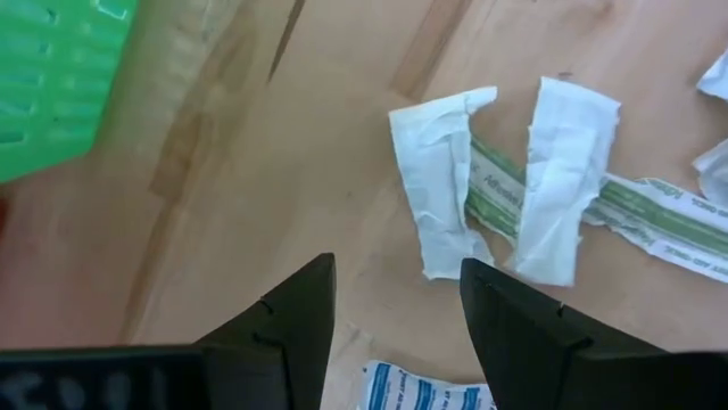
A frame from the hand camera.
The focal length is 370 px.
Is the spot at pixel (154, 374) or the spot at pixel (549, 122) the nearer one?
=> It's the spot at pixel (154, 374).
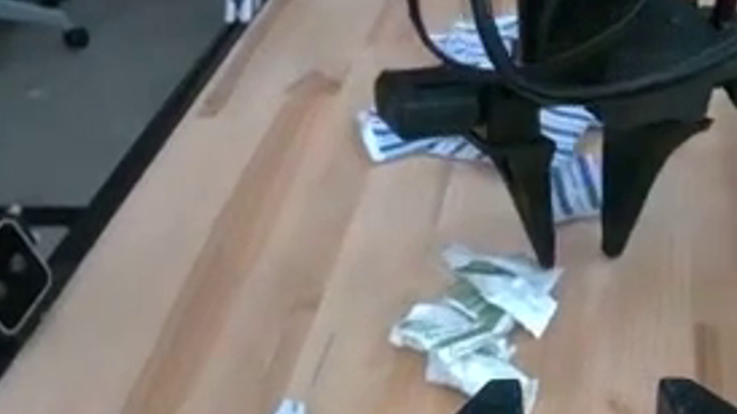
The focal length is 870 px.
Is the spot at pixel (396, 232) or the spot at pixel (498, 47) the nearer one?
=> It's the spot at pixel (498, 47).
